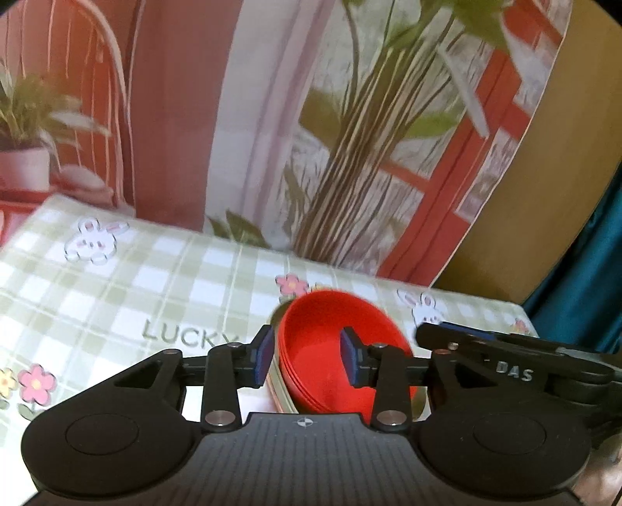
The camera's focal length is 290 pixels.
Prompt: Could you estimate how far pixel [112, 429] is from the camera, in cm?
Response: About 5 cm.

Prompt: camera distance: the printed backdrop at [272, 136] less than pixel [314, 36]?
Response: no

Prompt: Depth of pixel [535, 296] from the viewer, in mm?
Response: That's 495 mm.

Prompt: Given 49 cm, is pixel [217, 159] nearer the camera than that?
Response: yes

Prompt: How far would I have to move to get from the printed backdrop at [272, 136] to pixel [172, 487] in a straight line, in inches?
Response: Roughly 12 in in a straight line.

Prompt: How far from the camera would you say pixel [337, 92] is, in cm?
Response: It's roughly 26 cm from the lens.

